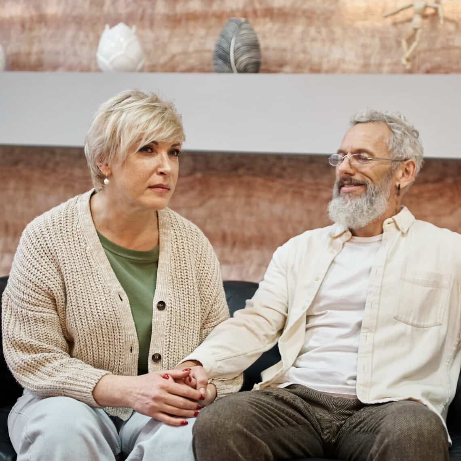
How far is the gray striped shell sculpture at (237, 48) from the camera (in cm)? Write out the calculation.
Endpoints: (237, 18), (237, 73)
Actual size ≈ 20.9 cm
Size in the image = 73 − 18 = 55 px
Focal length ≈ 830 px
Distance = focal length × actual size / size in the image = 830 × 20.9 / 55 = 315.4 cm
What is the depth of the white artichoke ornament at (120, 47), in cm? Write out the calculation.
Endpoints: (121, 22), (121, 72)
Actual size ≈ 19.5 cm
Size in the image = 72 − 22 = 50 px
Distance = focal length × actual size / size in the image = 830 × 19.5 / 50 = 323.7 cm
